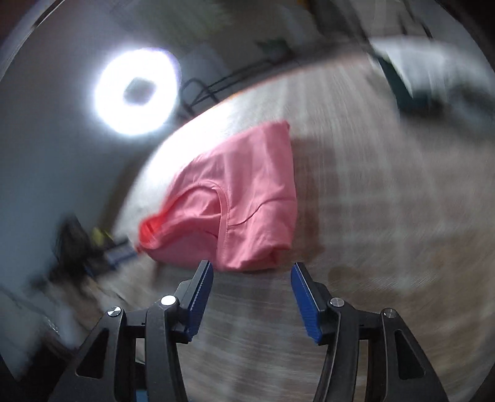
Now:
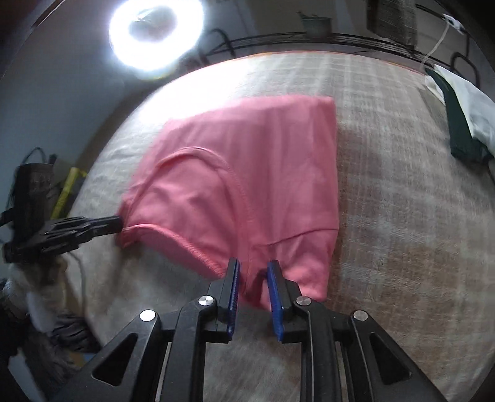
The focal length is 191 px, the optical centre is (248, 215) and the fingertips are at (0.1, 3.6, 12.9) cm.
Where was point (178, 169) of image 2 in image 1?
[189, 199]
